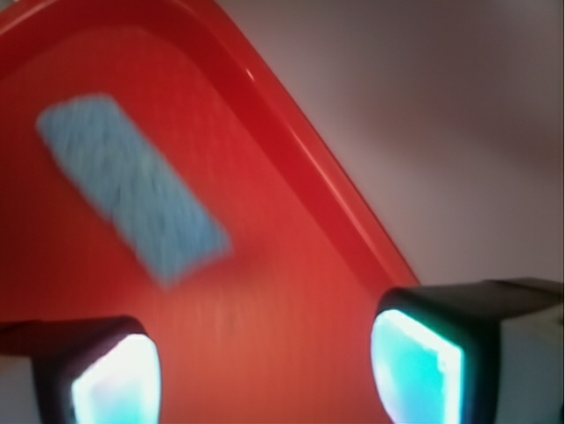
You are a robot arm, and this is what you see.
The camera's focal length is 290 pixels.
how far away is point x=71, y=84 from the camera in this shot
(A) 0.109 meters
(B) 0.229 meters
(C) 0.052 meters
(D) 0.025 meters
(A)
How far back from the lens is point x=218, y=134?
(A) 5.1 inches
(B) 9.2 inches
(A)
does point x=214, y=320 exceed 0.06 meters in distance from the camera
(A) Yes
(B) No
(A)
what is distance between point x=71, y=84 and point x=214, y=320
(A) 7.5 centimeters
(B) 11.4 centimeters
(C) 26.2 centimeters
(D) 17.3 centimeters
(B)
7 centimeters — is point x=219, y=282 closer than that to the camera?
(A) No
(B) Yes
(A)
